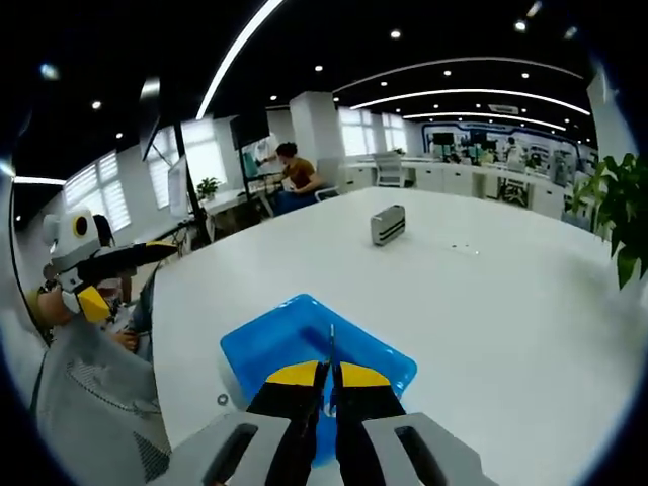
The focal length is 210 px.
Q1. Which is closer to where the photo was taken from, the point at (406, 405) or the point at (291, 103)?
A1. It's the point at (406, 405).

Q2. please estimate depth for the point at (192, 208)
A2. About 0.770 meters from the camera.

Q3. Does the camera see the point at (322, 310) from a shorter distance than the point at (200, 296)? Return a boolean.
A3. True

